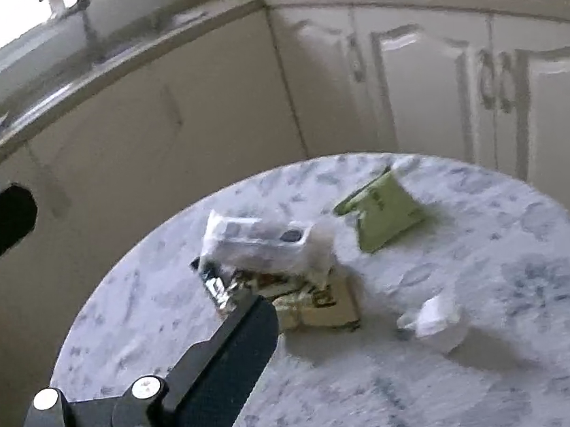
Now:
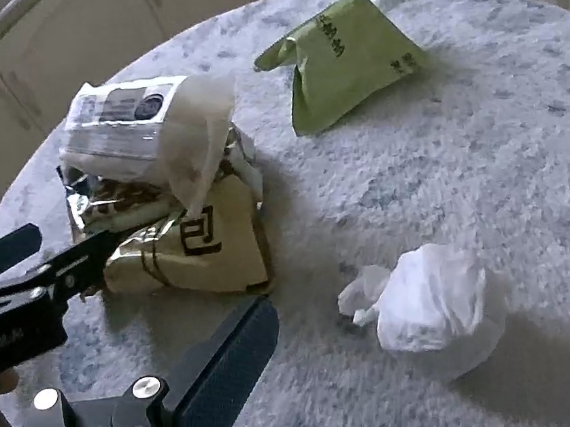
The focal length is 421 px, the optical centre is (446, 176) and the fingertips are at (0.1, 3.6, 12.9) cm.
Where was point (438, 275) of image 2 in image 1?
[442, 305]
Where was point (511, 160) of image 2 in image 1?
[472, 262]
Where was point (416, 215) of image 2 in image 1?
[427, 289]
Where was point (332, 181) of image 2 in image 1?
[383, 275]
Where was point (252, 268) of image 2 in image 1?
[349, 314]
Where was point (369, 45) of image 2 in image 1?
[397, 204]
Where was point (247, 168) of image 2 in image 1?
[339, 268]
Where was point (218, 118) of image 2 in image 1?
[330, 244]
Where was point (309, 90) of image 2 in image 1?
[365, 229]
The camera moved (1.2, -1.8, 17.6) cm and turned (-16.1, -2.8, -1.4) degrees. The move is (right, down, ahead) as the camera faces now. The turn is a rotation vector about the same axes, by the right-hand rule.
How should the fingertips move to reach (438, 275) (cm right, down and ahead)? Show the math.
In image 1: (442, 305)
Lens distortion: too large to triangulate
Estimated depth ≈ 10.8 cm
Right of the camera = (x - centre x) · depth / focal length = (438 - 446) · 10.8 / 421 = -0.2 cm
Down from the camera = (y - centre y) · depth / focal length = (275 - 176) · 10.8 / 421 = 2.5 cm
From the fingertips = (right, down, depth) - fingertips = (-0.2, 2.5, 10.8) - (0.1, 3.6, 12.9) = (-0.3, -1.1, -2.1) cm
Would the fingertips close on that exact spot? maybe
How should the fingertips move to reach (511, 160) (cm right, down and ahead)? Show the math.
In image 1: (472, 262)
Lens distortion: small
Corrected for the turn = (472, 262) rotated by (16.1, 2.8, 1.4) degrees = (492, 143)
Parallax in x = 492 - 511 = -19 px
Pixels from centre = 492 - 446 = 46 px
Depth = (focal length · move right - pixels from centre · move ahead) / parallax = (421 · 1.2 - 46 · 17.6) / (-19) = (505.2 - 809.6) / (-19) = -304.4 / (-19) = 16.0 cm
Right of the camera = (x - centre x) · depth / focal length = (511 - 446) · 16.0 / 421 = 2.5 cm
Down from the camera = (y - centre y) · depth / focal length = (160 - 176) · 16.0 / 421 = -0.6 cm
From the fingertips = (right, down, depth) - fingertips = (2.5, -0.6, 16.0) - (0.1, 3.6, 12.9) = (2.4, -4.2, 3.1) cm
Would the fingertips close on that exact spot? no
